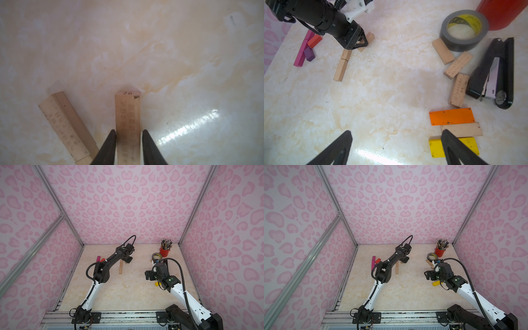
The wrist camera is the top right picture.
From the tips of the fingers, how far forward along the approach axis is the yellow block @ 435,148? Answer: About 2.2 inches
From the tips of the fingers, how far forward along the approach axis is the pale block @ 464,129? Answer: About 2.9 inches
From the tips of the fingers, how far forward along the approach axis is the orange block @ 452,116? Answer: About 3.7 inches
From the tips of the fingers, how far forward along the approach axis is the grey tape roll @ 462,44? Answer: About 7.4 inches
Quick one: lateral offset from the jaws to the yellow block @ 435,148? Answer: Right 3.4 inches
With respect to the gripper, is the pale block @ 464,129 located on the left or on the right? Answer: Right
